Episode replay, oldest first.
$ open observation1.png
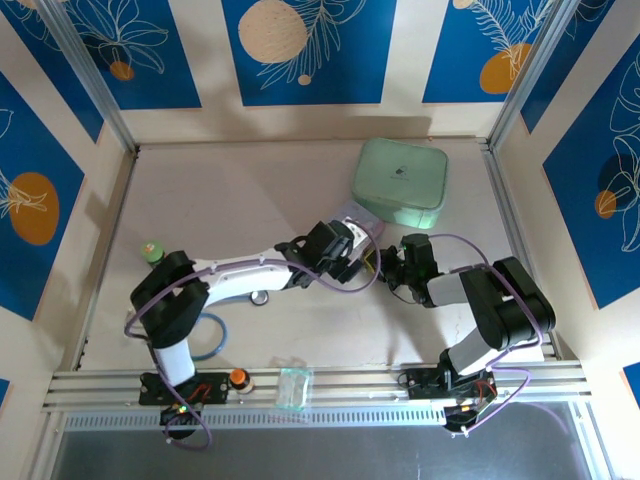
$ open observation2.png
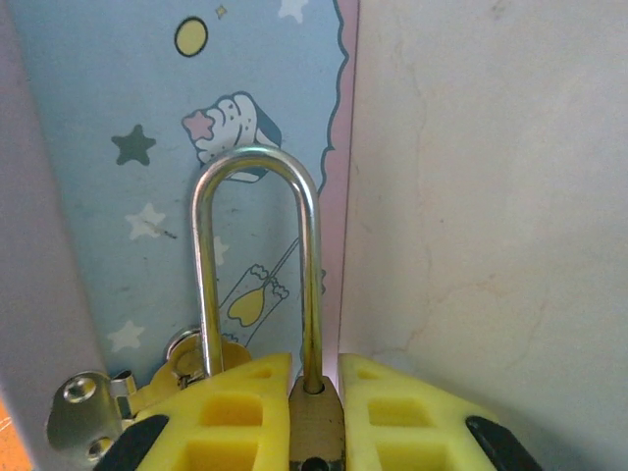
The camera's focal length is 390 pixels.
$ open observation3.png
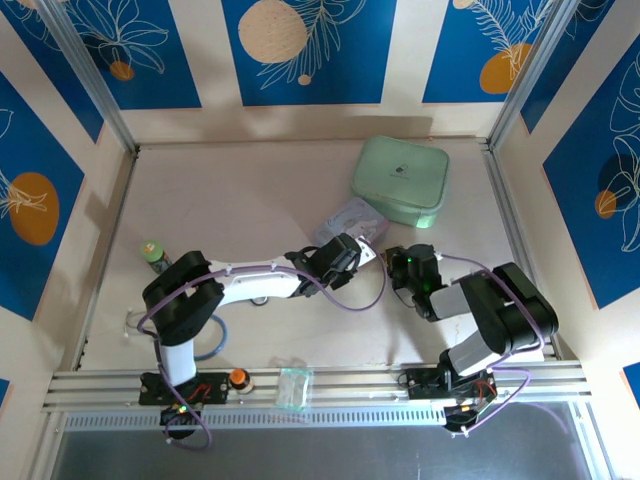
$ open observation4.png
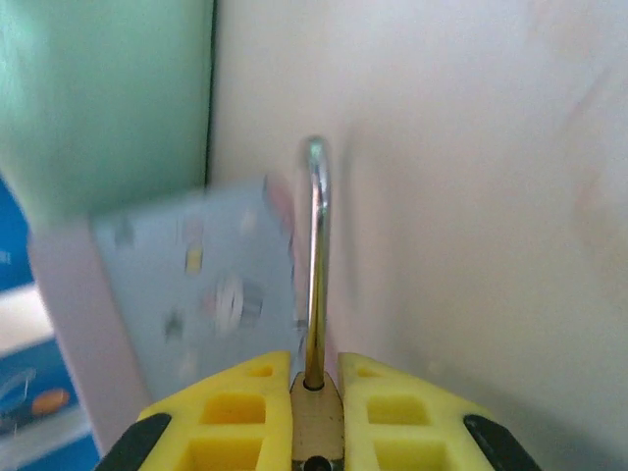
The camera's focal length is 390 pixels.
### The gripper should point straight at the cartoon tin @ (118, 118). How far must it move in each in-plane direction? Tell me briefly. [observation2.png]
0.033 meters left and 0.061 meters up, then it's aligned.

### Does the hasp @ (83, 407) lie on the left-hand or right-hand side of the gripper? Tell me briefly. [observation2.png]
Left, that's it.

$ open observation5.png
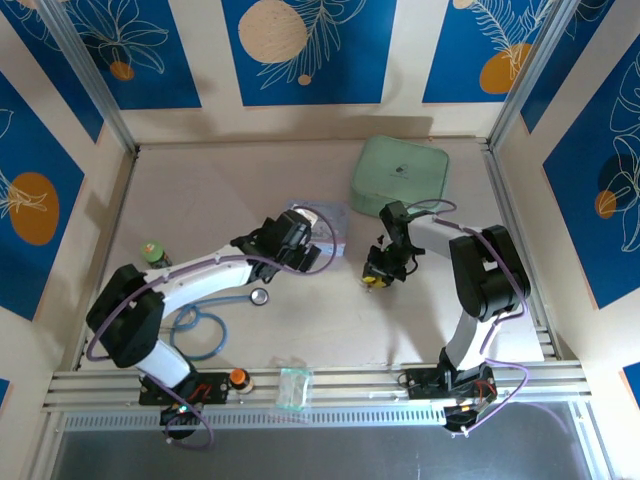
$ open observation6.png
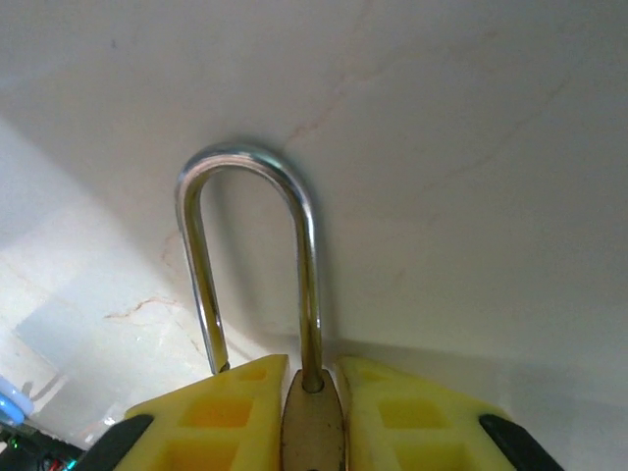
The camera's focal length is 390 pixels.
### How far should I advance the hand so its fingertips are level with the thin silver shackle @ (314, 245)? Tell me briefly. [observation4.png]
Approximately 0.012 meters.

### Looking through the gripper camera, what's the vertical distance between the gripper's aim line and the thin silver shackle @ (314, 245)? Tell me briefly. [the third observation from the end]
Just 0.029 meters up.

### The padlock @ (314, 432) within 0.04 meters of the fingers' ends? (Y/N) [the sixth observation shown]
Y

